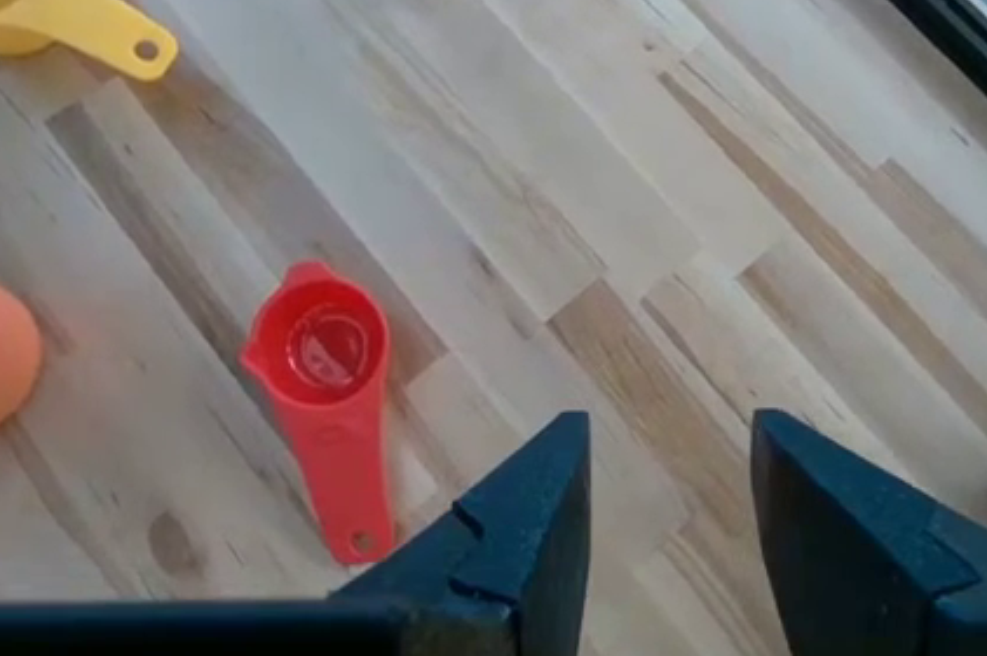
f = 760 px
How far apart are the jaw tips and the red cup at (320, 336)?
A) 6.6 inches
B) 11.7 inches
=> B)
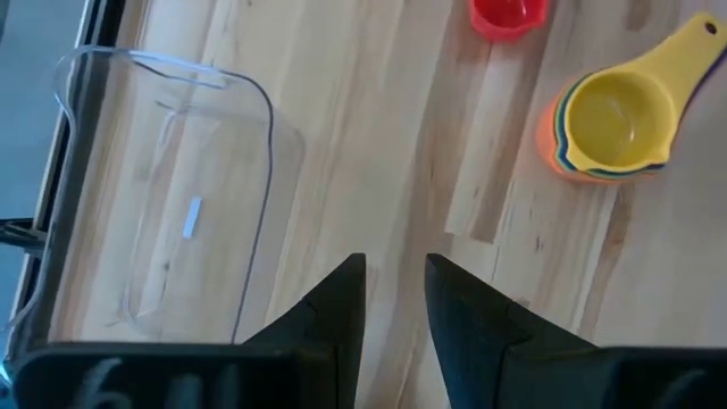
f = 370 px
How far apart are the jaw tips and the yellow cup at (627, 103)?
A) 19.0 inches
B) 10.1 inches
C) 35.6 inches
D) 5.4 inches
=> B)
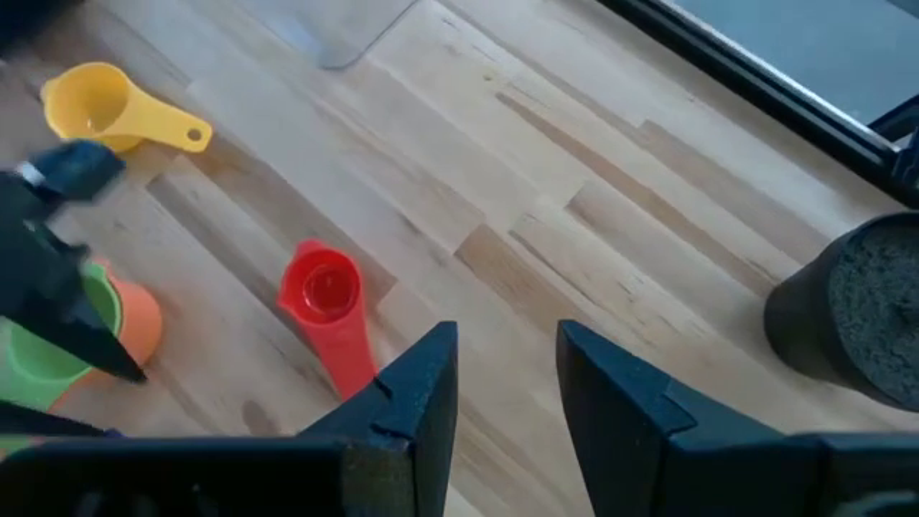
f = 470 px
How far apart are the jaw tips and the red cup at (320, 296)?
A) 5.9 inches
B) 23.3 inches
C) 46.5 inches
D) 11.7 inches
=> D)
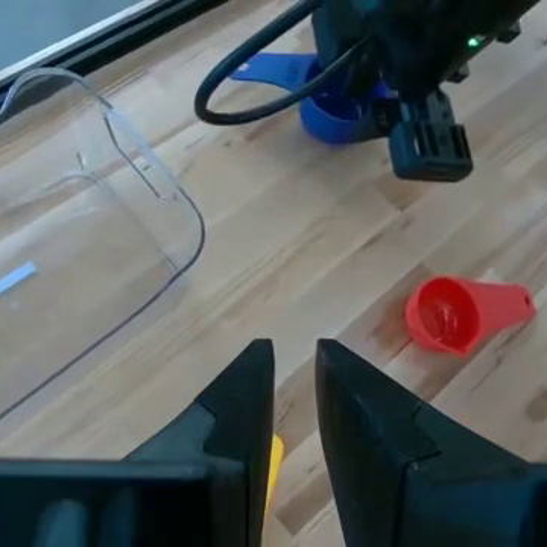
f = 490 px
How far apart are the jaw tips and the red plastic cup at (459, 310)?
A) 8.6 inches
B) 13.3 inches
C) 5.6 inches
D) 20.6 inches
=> B)
